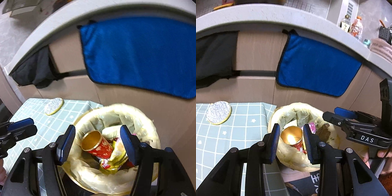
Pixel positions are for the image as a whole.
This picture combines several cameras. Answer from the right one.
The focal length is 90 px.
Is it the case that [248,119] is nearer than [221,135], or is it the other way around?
[221,135]

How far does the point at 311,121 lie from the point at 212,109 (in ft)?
1.294

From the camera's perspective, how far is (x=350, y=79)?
0.396 metres

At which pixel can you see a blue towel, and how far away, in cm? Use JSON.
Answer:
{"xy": [317, 68], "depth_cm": 31.8}

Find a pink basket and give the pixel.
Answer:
(385,51)

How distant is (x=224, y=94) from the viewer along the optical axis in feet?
0.942

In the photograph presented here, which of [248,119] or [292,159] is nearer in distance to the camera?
[292,159]

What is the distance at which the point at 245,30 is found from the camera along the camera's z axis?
185 millimetres

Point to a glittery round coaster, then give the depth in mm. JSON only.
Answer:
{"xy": [219, 112], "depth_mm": 243}

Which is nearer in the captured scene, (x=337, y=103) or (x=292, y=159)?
(x=292, y=159)

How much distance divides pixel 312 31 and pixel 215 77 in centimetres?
34.4

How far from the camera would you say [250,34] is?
0.198 meters

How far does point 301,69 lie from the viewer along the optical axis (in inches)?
12.12

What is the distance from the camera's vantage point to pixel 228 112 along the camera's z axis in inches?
10.10

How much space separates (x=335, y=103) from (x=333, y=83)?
0.522ft

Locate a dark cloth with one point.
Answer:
[200, 63]

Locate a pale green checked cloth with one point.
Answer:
(200,135)

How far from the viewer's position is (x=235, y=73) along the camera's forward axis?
26.0 centimetres

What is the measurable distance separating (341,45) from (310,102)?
289mm

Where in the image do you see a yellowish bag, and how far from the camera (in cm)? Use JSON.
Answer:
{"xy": [290, 158], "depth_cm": 19.6}

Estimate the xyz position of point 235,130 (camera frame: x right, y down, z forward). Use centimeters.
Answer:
(-18.0, 10.0, 23.3)

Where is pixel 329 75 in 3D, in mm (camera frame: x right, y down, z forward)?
(146, -92, 351)

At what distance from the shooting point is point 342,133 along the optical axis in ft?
1.641
